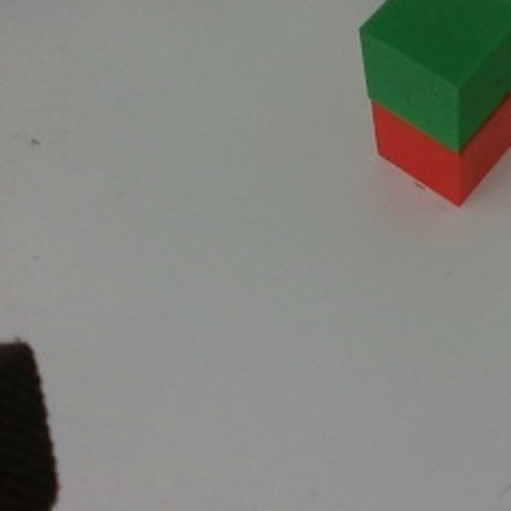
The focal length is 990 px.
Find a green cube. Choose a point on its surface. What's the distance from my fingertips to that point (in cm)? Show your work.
Where the fingertips would meet: at (445, 430), depth ≈ 11.9 cm
Green cube: at (446, 33), depth ≈ 39.7 cm
Ahead = object depth - fingertip depth = 39.7 - 11.9 = 27.8 cm
Right of the fingertips ≈ 1.7 cm
Down from the fingertips ≈ -8.4 cm
Total distance = √(ahead² + right² + down²) = √(27.8² + 1.7² + (-8.4)²) = 29.1 cm
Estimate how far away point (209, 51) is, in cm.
51.4
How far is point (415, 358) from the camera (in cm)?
43.1
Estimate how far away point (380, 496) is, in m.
0.404
